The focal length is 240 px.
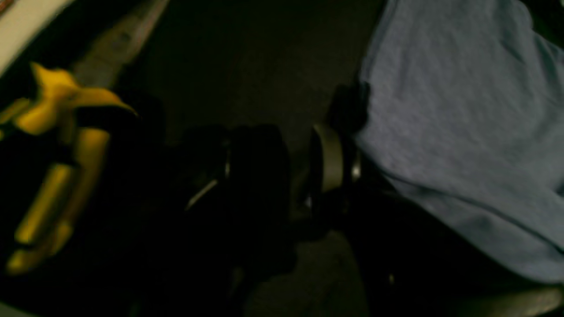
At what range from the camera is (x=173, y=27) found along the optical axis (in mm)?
138

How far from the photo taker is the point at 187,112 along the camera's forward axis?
0.130 m

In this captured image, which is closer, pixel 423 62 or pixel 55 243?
pixel 55 243

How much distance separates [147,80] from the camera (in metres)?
0.127

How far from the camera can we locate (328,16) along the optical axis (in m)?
0.173

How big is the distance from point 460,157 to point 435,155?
0.072ft

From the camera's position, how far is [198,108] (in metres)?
0.132

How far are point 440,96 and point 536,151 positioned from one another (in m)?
0.106

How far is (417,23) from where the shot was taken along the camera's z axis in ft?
0.647

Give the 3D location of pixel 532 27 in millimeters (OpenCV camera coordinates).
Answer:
(261, -142, 247)

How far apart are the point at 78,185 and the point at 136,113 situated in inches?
1.71

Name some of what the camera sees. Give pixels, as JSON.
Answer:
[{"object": "t-shirt", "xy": [462, 132]}]

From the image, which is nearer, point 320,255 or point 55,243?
point 55,243

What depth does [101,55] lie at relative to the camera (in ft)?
0.383

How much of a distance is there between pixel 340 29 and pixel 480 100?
0.442ft

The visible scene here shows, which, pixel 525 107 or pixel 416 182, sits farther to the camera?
pixel 525 107

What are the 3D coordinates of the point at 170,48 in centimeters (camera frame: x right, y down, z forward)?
(-6.6, -6.4, 13.5)

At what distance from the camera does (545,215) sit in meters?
0.172
